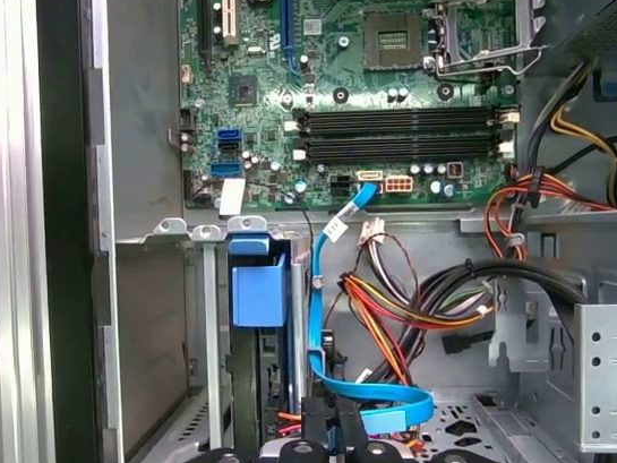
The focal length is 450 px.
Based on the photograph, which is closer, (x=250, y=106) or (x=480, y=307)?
(x=480, y=307)

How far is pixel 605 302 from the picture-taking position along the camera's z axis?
0.219 meters

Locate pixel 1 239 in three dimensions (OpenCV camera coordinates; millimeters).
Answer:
(-256, 7, 367)

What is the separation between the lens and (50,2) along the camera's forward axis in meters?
0.182

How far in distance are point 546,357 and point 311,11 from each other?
287mm

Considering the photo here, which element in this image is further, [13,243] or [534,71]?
[13,243]

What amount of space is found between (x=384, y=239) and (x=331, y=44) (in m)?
0.148

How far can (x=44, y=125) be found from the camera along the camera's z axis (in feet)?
0.600

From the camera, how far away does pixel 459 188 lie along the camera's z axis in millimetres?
325

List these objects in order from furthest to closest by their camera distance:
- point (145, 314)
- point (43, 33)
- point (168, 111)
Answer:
point (168, 111) > point (145, 314) > point (43, 33)

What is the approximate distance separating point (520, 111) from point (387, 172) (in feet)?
0.348

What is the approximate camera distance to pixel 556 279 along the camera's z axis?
244 mm

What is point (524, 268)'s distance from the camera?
0.263m

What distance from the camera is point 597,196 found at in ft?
1.077

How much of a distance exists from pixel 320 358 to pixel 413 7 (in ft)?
0.832

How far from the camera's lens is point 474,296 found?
1.038 ft

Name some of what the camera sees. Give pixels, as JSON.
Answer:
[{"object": "flat blue cable", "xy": [375, 395]}]

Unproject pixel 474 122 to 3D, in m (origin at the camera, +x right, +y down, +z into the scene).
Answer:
(0.117, -0.076, 0.318)
